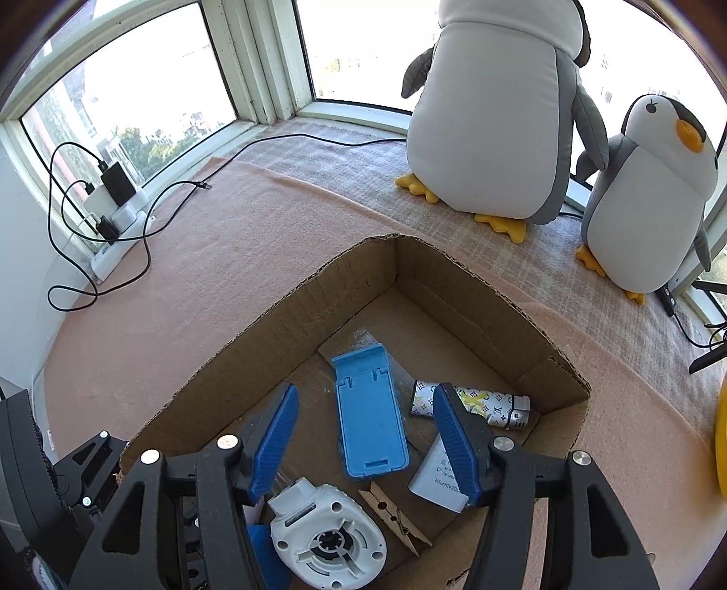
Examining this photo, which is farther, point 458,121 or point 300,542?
point 458,121

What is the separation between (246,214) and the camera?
11.64 inches

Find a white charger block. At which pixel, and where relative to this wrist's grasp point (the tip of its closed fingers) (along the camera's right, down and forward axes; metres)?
(436, 476), offset (0.038, 0.052, 0.003)

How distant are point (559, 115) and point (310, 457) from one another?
0.321m

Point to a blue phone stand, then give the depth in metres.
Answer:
[369, 418], 0.159 metres

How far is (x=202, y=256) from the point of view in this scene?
0.272 meters

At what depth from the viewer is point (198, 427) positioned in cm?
15.8

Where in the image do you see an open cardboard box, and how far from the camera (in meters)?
(282, 318), 0.162 meters

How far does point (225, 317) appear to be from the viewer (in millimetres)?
231

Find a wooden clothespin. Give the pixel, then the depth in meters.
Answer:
(393, 508), 0.143 meters

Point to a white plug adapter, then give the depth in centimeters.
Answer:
(326,540), 10.9 centimeters

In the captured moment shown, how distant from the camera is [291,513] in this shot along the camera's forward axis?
0.117 metres

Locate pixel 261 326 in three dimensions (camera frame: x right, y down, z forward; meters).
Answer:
(-0.060, 0.007, 0.154)

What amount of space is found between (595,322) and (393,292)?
7.61 inches

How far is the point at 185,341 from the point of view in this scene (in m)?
0.223

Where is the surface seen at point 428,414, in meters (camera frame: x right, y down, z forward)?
(0.039, 0.061, 0.162)

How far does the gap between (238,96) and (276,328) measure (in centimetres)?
51.2

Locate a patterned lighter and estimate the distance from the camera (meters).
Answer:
[477, 402], 0.161 meters

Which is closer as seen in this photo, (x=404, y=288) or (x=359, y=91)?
(x=404, y=288)

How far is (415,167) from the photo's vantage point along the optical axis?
0.867ft

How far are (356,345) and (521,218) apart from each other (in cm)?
20.3

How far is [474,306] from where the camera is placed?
165 mm

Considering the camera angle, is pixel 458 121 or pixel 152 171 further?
pixel 152 171
